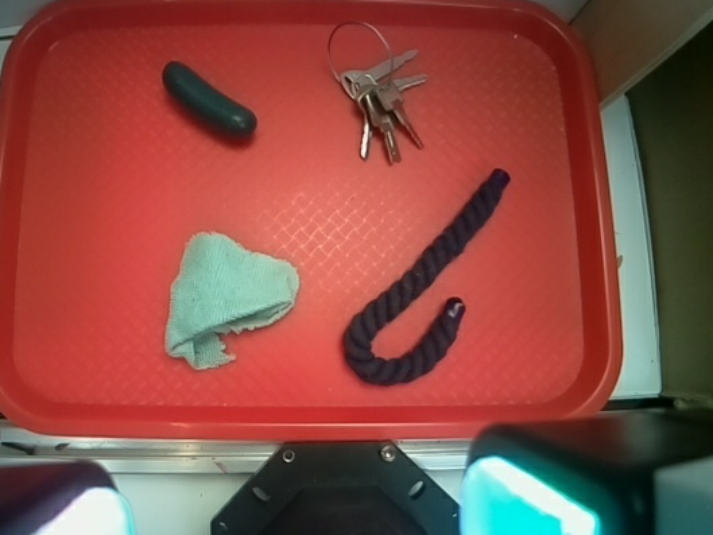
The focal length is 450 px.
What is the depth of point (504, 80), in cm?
31.9
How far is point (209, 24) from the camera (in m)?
0.321
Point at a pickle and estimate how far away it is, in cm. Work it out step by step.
Pixel: (208, 100)
Endpoints: (163, 71), (251, 134)
Size in pixels = sqrt((251 - 163)^2 + (134 - 71)^2) = 108 px
Physical size: about 7.7 cm
Depth = focal length * physical size / size in pixels = 450 * 7.7 / 108 = 32.1 cm
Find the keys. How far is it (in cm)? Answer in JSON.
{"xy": [380, 96], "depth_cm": 31.1}
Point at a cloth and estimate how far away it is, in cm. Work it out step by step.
Pixel: (227, 299)
Endpoints: (200, 368), (250, 251)
Size in pixels = sqrt((250 - 200)^2 + (368 - 251)^2) = 127 px
Physical size: about 8.3 cm
Depth = focal length * physical size / size in pixels = 450 * 8.3 / 127 = 29.4 cm
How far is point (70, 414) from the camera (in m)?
0.282
